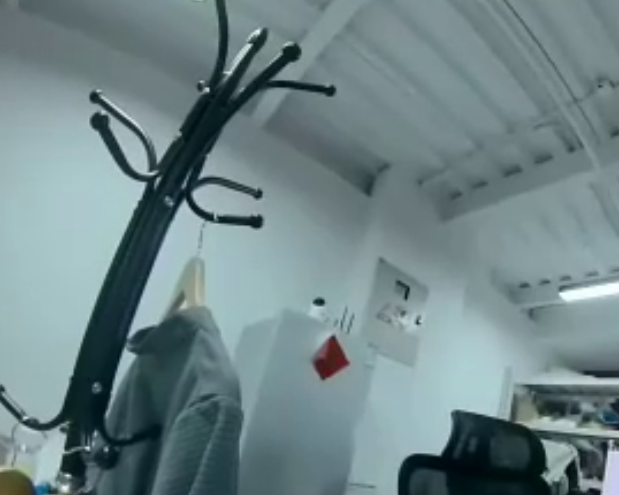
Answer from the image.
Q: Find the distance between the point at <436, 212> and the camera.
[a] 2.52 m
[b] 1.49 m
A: [a]
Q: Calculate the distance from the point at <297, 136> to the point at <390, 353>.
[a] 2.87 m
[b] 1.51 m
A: [b]
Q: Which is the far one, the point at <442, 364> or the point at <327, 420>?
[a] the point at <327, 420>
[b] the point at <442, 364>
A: [b]
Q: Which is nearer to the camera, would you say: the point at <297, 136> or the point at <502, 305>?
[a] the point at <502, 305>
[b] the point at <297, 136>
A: [b]
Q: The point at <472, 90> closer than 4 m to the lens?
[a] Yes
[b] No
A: [a]
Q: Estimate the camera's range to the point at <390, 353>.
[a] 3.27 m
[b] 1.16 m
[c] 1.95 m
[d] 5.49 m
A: [c]
